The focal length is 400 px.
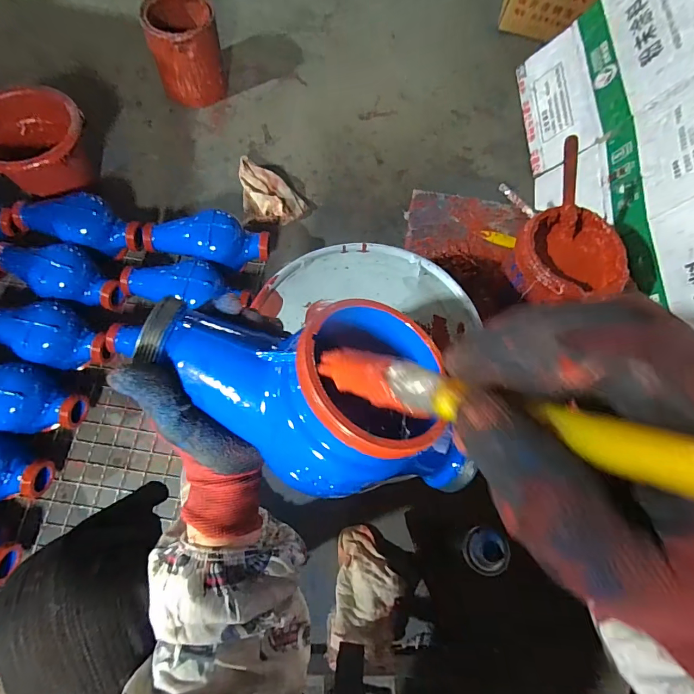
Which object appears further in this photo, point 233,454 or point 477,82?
point 477,82

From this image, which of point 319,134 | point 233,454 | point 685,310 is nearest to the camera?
point 233,454

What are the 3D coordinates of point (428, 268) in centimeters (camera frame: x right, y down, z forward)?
(10.1, -10.0, 51.3)

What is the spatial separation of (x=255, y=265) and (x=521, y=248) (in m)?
0.531

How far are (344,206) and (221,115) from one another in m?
0.415

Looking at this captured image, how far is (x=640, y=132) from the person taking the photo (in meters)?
0.788

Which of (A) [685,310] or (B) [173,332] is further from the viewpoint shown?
(A) [685,310]

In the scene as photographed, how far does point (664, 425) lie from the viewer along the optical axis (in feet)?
0.324

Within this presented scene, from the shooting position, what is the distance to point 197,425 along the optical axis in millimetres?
248

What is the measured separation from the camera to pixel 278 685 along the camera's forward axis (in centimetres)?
27.0

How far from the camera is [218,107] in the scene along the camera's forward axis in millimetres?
1015

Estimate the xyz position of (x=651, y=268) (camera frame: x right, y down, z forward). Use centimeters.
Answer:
(50.9, -13.1, 70.6)

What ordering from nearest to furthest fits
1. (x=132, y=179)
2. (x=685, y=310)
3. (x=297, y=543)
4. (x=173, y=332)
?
(x=173, y=332) → (x=297, y=543) → (x=685, y=310) → (x=132, y=179)

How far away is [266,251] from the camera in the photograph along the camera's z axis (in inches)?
30.84

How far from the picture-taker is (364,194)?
3.141ft

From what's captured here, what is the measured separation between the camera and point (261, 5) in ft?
3.668

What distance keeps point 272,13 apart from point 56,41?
0.583 metres

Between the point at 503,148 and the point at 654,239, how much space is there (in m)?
0.454

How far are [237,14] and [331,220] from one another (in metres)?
0.726

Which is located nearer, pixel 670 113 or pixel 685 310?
pixel 685 310

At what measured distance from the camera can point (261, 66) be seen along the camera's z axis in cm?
105.5

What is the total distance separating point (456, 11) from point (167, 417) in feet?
4.558

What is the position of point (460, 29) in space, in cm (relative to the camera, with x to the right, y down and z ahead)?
(30.5, -87.1, 112.3)
